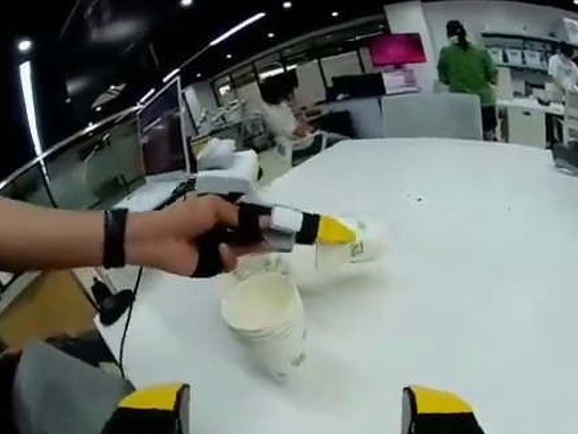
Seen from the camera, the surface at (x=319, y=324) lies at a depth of 0.336 m.
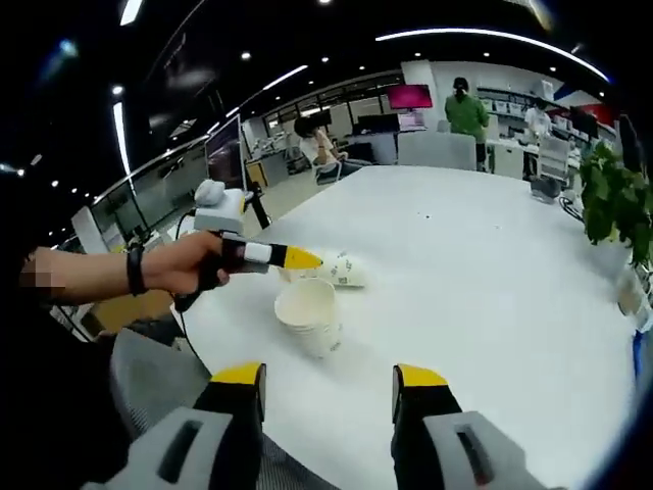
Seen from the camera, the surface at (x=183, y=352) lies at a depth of 0.312 m.
